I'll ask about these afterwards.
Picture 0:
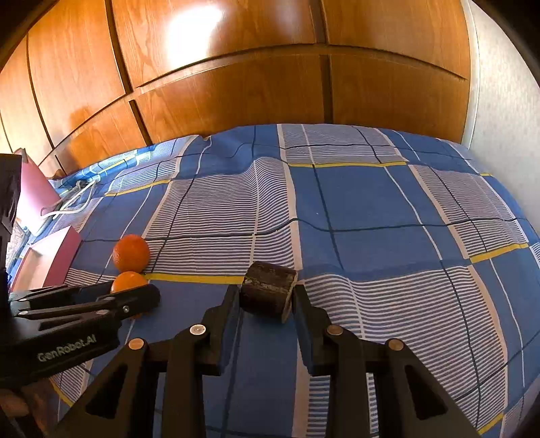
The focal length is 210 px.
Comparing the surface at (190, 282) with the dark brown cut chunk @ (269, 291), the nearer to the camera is the dark brown cut chunk @ (269, 291).
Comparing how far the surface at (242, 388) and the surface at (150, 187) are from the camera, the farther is the surface at (150, 187).
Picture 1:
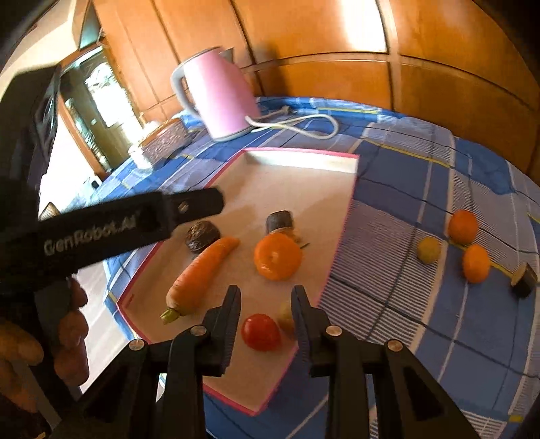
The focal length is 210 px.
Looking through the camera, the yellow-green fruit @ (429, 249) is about 152 millimetres away.
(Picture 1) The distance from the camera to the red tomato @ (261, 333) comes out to 139 millimetres.
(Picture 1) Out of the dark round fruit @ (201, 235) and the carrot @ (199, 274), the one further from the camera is the dark round fruit.
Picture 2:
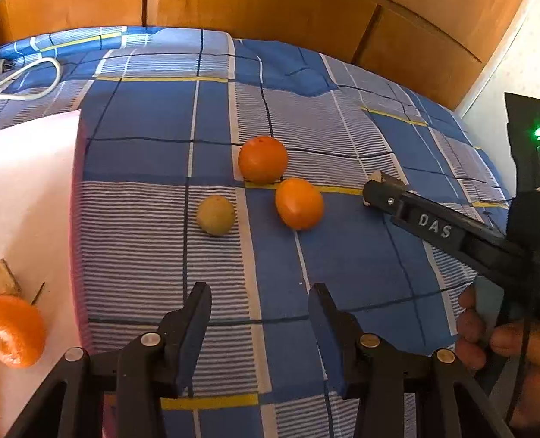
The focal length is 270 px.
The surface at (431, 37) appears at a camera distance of 383 millimetres.
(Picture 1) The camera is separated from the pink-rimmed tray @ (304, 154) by 280 millimetres.
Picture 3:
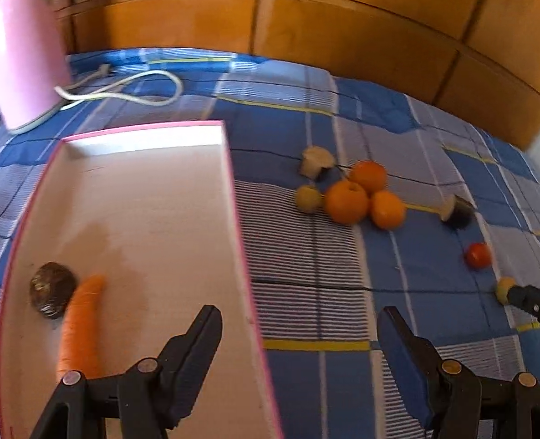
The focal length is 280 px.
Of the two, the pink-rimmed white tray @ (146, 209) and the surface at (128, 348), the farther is the pink-rimmed white tray @ (146, 209).
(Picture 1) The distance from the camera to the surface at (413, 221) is 195 millimetres.
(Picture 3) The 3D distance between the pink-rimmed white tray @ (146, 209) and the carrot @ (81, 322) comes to 116 millimetres.
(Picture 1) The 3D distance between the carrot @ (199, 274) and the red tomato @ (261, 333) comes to 85 millimetres.
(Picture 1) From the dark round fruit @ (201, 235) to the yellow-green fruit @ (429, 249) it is 236 millimetres.
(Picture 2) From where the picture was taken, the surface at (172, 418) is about 105 millimetres away.
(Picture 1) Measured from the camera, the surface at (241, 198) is 285 millimetres away.
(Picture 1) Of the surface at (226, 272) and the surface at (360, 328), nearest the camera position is the surface at (360, 328).
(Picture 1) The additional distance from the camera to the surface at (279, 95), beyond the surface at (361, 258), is 319 millimetres.
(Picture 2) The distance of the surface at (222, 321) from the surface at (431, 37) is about 624 millimetres.
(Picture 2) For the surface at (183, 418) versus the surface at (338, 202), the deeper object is the surface at (338, 202).
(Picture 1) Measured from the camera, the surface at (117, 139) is 2841 millimetres away.
